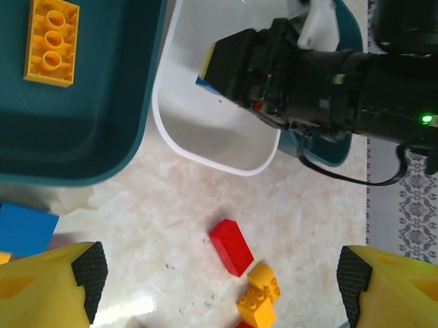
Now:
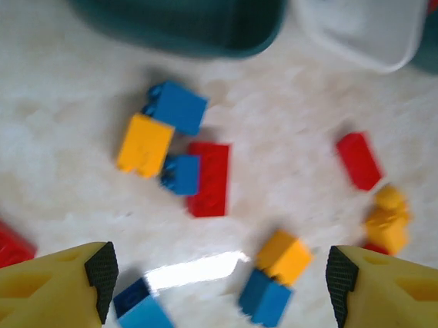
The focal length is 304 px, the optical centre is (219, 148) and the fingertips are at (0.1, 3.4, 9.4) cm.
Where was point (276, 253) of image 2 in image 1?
out of view
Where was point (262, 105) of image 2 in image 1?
[131, 203]
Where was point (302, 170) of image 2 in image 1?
[174, 261]
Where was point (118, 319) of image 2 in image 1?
out of view
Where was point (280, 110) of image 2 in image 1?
[151, 205]
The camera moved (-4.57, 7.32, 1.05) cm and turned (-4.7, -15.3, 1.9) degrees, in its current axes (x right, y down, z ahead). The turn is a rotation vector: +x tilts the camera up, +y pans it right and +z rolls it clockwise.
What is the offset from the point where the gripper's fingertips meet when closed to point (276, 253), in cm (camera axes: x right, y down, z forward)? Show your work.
In image 1: out of view, so can't triangulate
Depth by eye ≈ 29.0 cm
Right of the camera = (x − centre x) × depth / focal length = (276 − 219) × 29.0 / 304 = 5.4 cm
Down from the camera = (y − centre y) × depth / focal length = (253 − 148) × 29.0 / 304 = 10.0 cm
From the fingertips = (right, down, depth) − fingertips = (5.4, 10.0, 29.0) − (0.1, 3.4, 9.4) = (5.3, 6.6, 19.6) cm
Would the fingertips close on that exact spot? no
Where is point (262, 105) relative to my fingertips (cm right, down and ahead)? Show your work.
In image 1: (131, 203)
Lens distortion: small
Without the rotation = (131, 203) rotated by (4.7, 15.3, -1.9) degrees = (216, 177)
Parallax in y = 177 − 105 = 72 px
Pixels from centre = 177 − 148 = 29 px
Depth = (focal length × move down − pixels from centre × move ahead) / parallax = (304 × 7.32 − 29 × 1.05) / 72 = (2225.28 − 30.45) / 72 = 2194.83 / 72 = 30.5 cm
Right of the camera = (x − centre x) × depth / focal length = (262 − 219) × 30.5 / 304 = 4.3 cm
Down from the camera = (y − centre y) × depth / focal length = (105 − 148) × 30.5 / 304 = -4.3 cm
From the fingertips = (right, down, depth) − fingertips = (4.3, -4.3, 30.5) − (0.1, 3.4, 9.4) = (4.2, -7.7, 21.1) cm
Would the fingertips close on that exact spot? no
